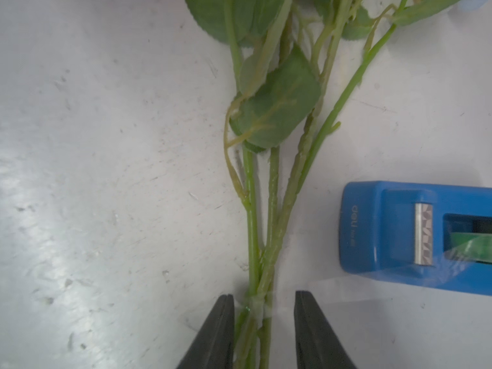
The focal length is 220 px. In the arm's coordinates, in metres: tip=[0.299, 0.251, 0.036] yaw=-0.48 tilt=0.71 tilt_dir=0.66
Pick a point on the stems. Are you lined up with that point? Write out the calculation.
Stems: pixel (252, 208)
Where the gripper would land if lowered vertically: (241, 295)
Gap right in the picture ~ 0.004 m
Gap up in the picture ~ 0.039 m
Picture right, in the arm's axes = (cos(yaw), sin(yaw)) = (cos(-0.48), sin(-0.48)) = (0.887, -0.462)
Picture up, in the arm's axes = (-sin(yaw), cos(yaw)) = (0.462, 0.887)
Move = gap right * picture right + gap up * picture up = 0.004 * (0.887, -0.462) + 0.039 * (0.462, 0.887) = (0.022, 0.033) m
Target = tip + move = (0.299, 0.251) + (0.022, 0.033) = (0.321, 0.284) m
Distance to move = sqrt(0.022**2 + 0.033**2) = 0.040 m
Lined up (within 0.02 m)? 0.040 >= 0.02, so no
